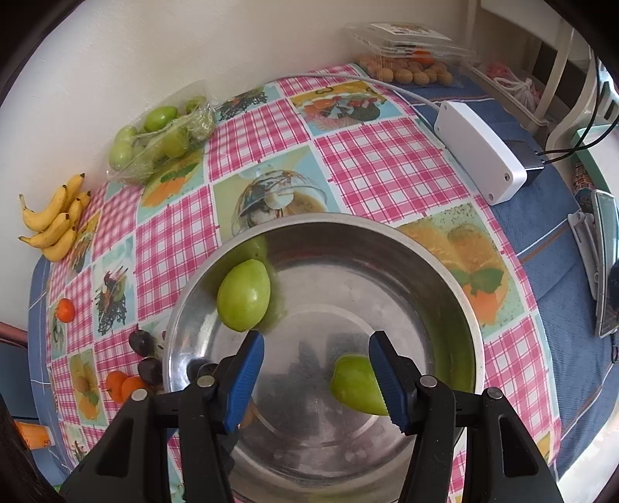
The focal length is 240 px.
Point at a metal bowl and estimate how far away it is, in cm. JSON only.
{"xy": [347, 276], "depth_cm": 18.0}
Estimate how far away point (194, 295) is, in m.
0.168
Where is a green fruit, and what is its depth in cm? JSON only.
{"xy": [243, 294], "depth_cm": 15.7}
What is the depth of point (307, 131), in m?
0.235
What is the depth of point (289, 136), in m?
0.237
